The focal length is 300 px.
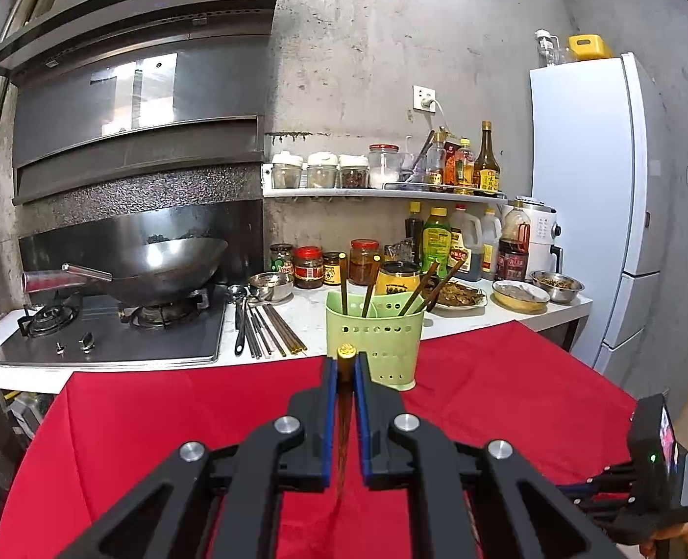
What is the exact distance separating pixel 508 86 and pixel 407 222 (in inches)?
30.73

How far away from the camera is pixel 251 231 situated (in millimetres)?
847

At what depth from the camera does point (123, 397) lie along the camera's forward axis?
0.361 m

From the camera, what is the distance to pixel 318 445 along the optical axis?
6.9 cm

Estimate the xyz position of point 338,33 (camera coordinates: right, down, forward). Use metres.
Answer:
(-0.014, -0.782, 0.722)

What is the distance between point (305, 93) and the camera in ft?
2.522

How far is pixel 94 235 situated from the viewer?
2.270ft

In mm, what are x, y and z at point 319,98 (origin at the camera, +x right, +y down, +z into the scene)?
(-72, -543, 784)

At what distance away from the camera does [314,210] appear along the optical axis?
2.920ft

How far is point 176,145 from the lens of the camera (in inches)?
26.84

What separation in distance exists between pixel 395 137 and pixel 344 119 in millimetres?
176

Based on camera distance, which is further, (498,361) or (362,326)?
(498,361)

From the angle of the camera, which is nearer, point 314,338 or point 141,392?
point 141,392

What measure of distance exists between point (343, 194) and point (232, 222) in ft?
1.089

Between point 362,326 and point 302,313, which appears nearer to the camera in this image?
point 362,326

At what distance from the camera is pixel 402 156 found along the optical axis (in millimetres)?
825

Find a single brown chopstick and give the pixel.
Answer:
(345, 404)

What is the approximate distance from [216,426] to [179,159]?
0.689 m
